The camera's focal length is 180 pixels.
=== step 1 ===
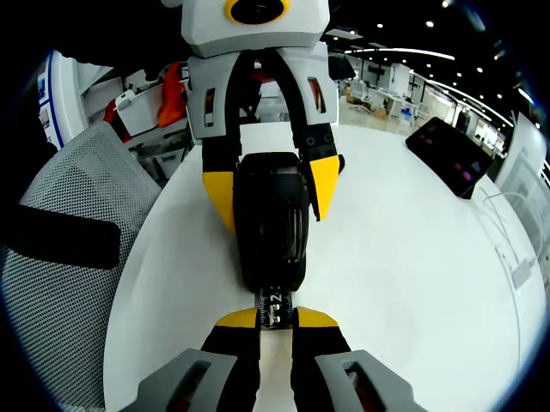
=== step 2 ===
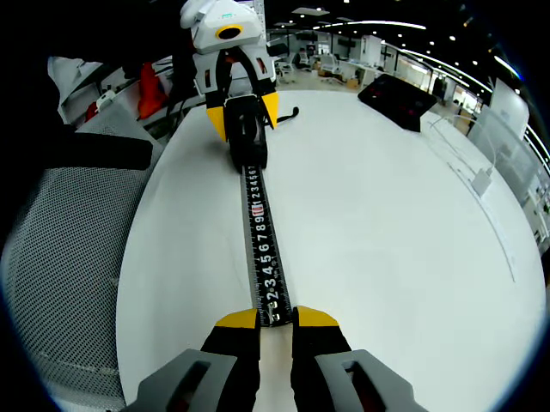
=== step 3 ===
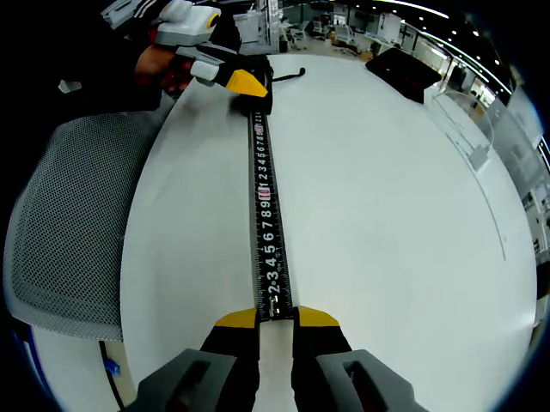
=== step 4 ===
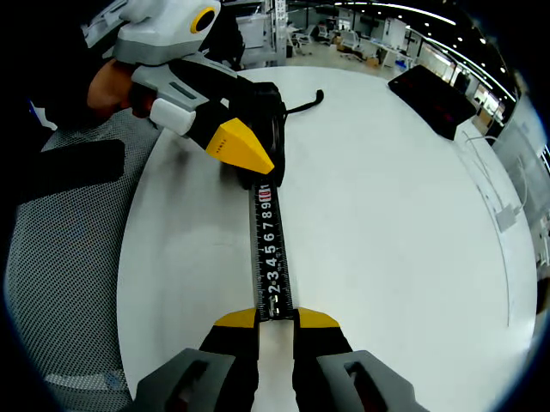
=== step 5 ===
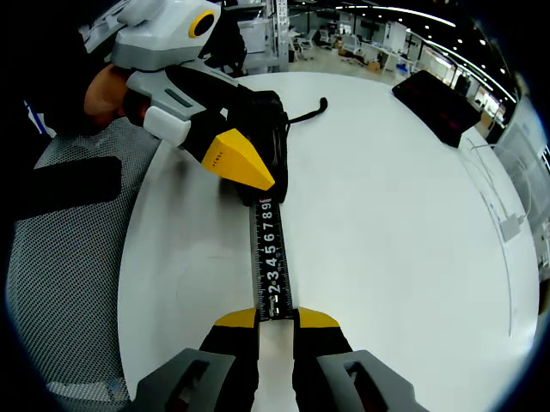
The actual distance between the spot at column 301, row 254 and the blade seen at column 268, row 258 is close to 3.8 cm.
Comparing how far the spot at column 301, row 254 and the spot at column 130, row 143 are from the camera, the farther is the spot at column 130, row 143.
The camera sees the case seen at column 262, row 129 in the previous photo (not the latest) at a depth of 13.4 cm.
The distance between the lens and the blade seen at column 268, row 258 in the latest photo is 12.3 cm.
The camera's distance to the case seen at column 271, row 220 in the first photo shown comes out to 10.6 cm.
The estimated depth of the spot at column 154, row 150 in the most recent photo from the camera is 25.0 cm.
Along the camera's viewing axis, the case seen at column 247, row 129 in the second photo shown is 19.4 cm out.
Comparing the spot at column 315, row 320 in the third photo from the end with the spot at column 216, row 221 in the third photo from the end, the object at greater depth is the spot at column 216, row 221 in the third photo from the end.
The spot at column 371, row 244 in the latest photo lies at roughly 15.1 cm from the camera.
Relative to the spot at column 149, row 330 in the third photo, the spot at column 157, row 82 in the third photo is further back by 2.6 cm.
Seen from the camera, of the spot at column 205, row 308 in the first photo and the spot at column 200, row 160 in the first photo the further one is the spot at column 200, row 160 in the first photo.
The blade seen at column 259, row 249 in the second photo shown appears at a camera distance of 15.3 cm.
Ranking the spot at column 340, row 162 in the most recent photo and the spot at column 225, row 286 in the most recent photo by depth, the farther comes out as the spot at column 340, row 162 in the most recent photo.
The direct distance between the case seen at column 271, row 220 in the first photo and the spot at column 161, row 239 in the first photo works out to 15.4 cm.
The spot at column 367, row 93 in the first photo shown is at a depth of 286.7 cm.
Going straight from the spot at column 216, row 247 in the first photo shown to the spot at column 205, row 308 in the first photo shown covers 6.4 cm.
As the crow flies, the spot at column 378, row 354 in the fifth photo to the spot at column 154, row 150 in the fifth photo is 40.8 cm.
